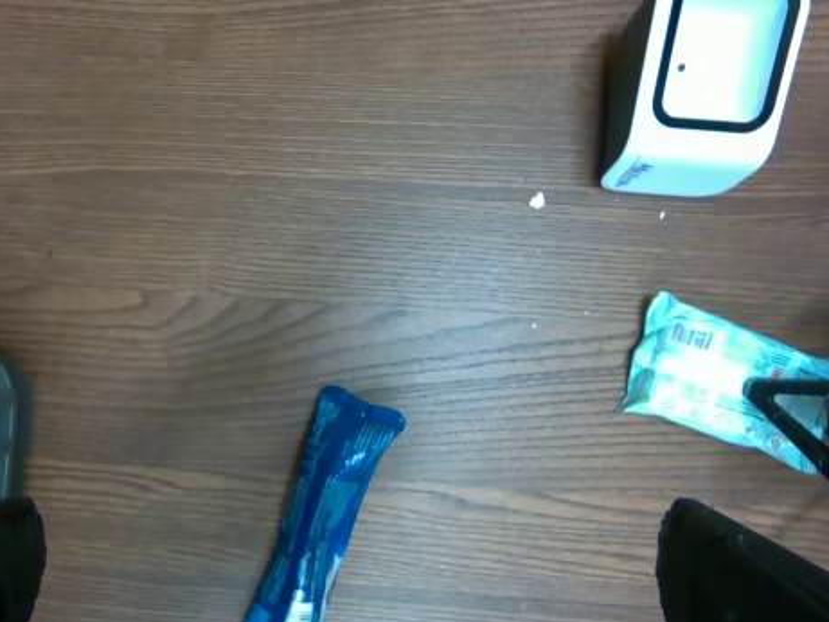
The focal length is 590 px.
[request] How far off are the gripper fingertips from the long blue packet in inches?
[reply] About 11.1 inches
